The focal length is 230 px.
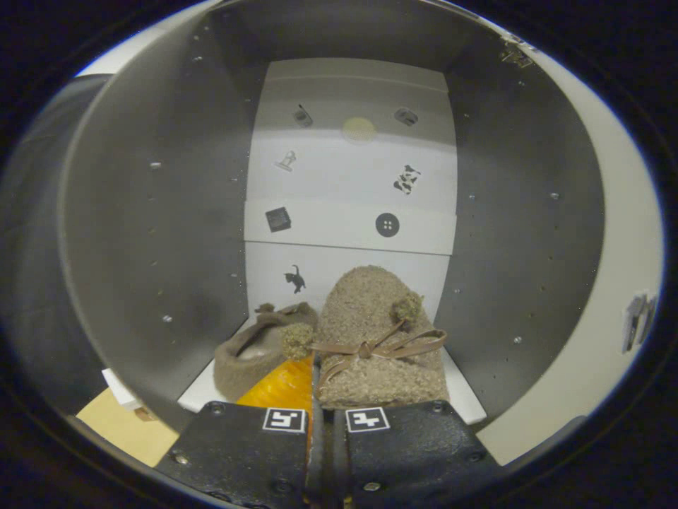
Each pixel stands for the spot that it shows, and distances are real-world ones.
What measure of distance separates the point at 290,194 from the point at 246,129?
150 mm

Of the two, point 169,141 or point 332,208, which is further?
point 332,208

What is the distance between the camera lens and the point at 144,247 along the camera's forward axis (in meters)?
0.146

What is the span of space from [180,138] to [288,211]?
21.3 centimetres

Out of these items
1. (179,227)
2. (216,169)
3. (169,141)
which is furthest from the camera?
(216,169)

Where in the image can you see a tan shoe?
(376, 332)

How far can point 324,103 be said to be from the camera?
310mm

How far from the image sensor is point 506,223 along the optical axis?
0.214 m

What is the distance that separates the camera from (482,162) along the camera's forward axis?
0.829 ft

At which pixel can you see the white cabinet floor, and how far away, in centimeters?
(465, 400), 19.3 centimeters

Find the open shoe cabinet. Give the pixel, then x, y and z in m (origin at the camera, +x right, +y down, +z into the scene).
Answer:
(160, 212), at (-0.166, -0.046, 0.161)

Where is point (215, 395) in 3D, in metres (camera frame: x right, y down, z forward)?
(-0.130, 0.177, 0.172)

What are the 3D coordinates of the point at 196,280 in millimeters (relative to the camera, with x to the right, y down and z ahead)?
(-167, 35, 229)

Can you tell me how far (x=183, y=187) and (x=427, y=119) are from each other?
15.63 inches

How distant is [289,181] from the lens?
1.109 feet

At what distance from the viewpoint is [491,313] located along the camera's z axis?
22.6cm

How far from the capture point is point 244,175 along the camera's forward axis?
1.064ft

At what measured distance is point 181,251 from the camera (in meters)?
0.199

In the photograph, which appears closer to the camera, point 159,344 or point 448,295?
point 159,344

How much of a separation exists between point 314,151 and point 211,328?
340 mm
